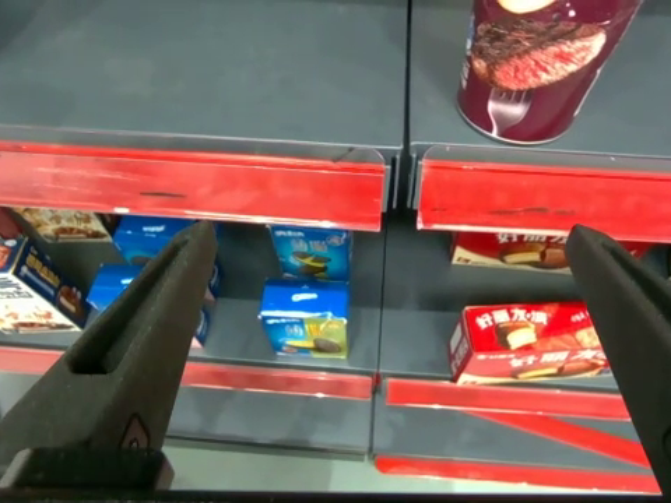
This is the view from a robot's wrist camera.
> Between the spot at pixel [670, 327] and the spot at pixel [562, 270], what's the distance? Measure in meters.
I'd say 0.589 meters.
> Between the spot at pixel [450, 204] and the spot at pixel [593, 126], what's the distance? Measure in meters.
I'd say 0.087 meters.
> Between the spot at pixel [427, 85] and the spot at pixel [6, 273], what's the distance? Measure in meters.
I'd say 0.485 meters.
> Compare the depth of the spot at pixel [552, 161] and the spot at pixel [562, 270]. Which is farther?
The spot at pixel [562, 270], I'd say.
